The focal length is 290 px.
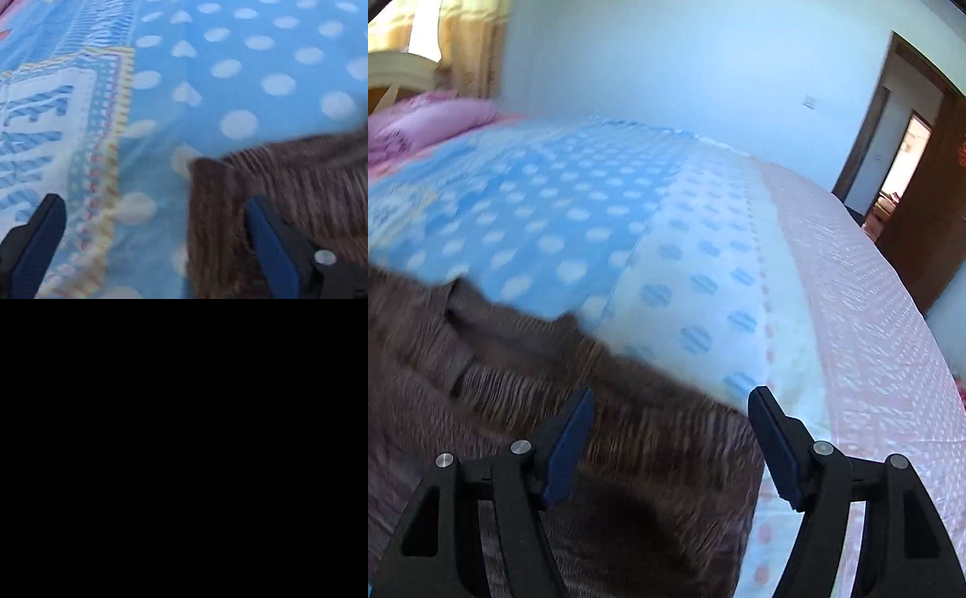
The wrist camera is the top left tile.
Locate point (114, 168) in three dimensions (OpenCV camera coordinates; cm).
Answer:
(-4.8, 1.4, 20.1)

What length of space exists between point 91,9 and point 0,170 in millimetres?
308

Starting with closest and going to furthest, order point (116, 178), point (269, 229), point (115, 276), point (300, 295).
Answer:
1. point (300, 295)
2. point (269, 229)
3. point (115, 276)
4. point (116, 178)

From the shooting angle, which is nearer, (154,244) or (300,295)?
(300,295)

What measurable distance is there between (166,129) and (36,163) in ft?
0.369

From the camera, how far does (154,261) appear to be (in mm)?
156

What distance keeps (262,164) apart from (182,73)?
4.80 inches

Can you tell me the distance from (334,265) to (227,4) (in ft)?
1.092

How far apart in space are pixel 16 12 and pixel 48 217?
0.680m

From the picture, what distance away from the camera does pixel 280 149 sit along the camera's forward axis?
0.179 metres

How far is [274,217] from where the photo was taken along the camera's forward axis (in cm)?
9.5

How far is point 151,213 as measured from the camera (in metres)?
0.175

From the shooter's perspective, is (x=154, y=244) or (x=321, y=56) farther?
(x=321, y=56)

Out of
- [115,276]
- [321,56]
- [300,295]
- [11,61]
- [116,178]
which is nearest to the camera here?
[300,295]

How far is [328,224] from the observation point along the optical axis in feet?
0.458

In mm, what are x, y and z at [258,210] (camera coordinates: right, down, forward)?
(27, 22, 102)

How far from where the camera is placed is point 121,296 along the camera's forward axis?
14.5 cm

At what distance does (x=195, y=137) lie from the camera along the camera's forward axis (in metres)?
0.206

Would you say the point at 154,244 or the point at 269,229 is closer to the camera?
the point at 269,229

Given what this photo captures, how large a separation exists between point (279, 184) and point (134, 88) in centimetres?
15.6

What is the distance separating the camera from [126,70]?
0.275 meters

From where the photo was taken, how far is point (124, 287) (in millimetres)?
148

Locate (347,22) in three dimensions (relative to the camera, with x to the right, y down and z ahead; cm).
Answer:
(17.8, -12.9, 25.6)
